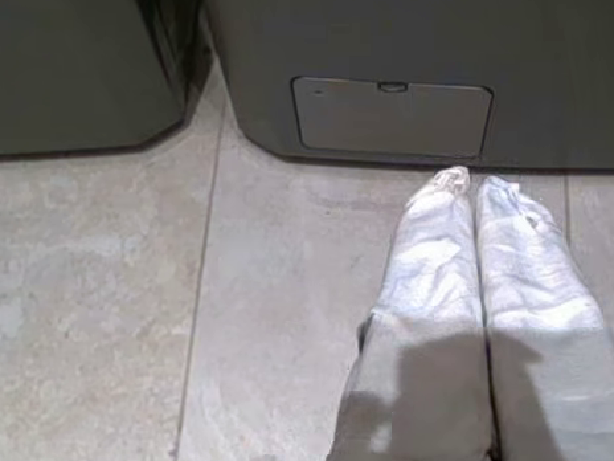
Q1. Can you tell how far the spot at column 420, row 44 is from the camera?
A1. Approx. 0.65 m.

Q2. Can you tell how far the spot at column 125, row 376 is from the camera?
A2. Approx. 0.77 m.

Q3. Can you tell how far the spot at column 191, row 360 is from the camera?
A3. Approx. 0.77 m.

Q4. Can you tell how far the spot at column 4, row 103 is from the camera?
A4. Approx. 0.77 m.

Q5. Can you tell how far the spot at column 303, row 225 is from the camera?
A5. Approx. 0.82 m.

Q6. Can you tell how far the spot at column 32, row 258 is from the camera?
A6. Approx. 0.82 m.

